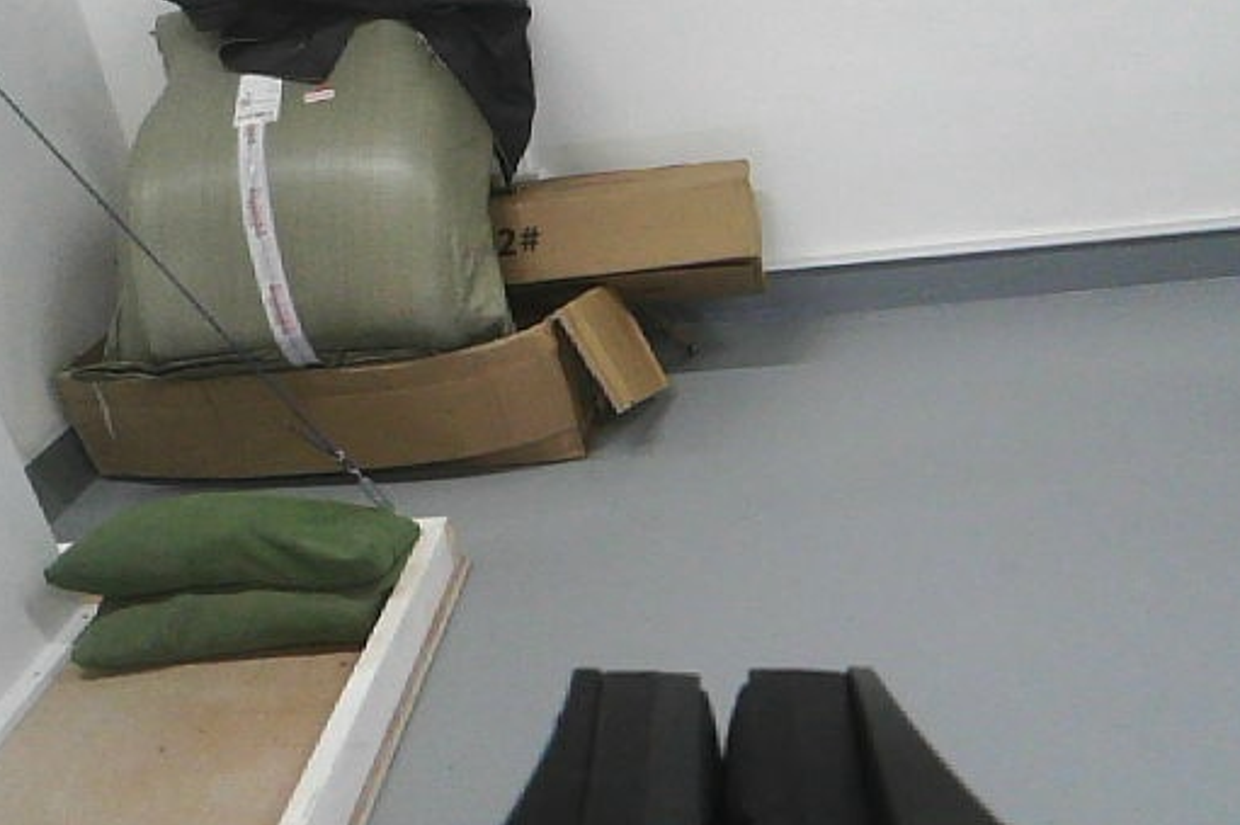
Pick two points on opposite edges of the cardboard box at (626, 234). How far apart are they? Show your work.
Physical size ≈ 24.0 cm
Endpoints: (621, 173), (633, 299)
Size in the image = sqrt((633 - 621)^2 + (299 - 173)^2) = 127 px
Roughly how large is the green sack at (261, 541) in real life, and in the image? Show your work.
Physical size ≈ 45.7 cm
Endpoints: (70, 550), (419, 534)
Size in the image = sqrt((419 - 70)^2 + (550 - 534)^2) = 349 px
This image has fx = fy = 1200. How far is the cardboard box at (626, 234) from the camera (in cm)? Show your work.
Depth = focal length * physical size / size in the image = 1200 * 24.0 / 127 = 226.8 cm
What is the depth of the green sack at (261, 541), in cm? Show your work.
Depth = focal length * physical size / size in the image = 1200 * 45.7 / 349 = 157.1 cm
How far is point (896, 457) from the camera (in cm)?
196.8
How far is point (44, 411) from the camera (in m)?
2.133
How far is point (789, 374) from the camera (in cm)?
229.3
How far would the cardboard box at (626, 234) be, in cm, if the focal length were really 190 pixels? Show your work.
Depth = focal length * physical size / size in the image = 190 * 24.0 / 127 = 35.9 cm
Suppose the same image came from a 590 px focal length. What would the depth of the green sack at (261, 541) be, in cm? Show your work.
Depth = focal length * physical size / size in the image = 590 * 45.7 / 349 = 77.3 cm
